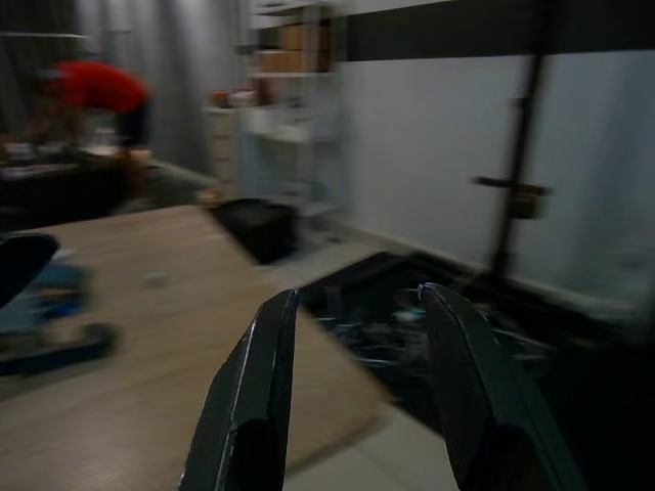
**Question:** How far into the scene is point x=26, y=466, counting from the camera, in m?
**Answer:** About 0.263 metres.

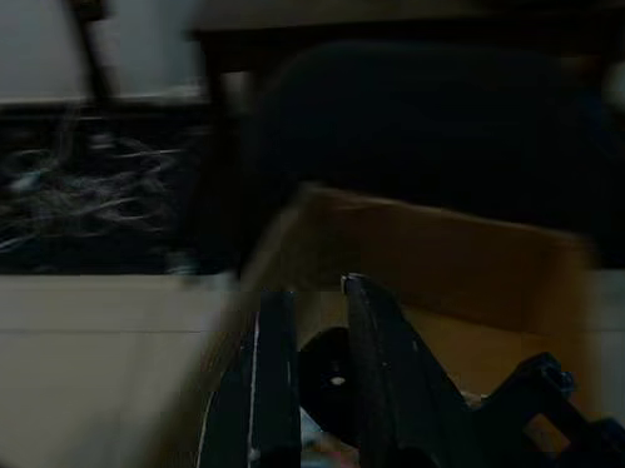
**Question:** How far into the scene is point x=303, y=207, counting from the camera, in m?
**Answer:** About 0.575 metres.

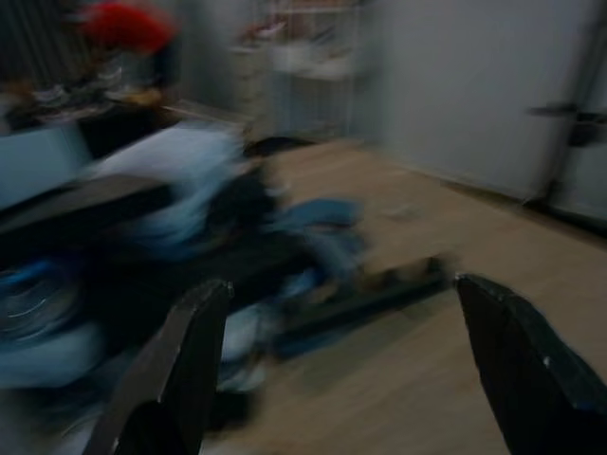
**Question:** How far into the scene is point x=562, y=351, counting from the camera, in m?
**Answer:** About 0.072 metres.

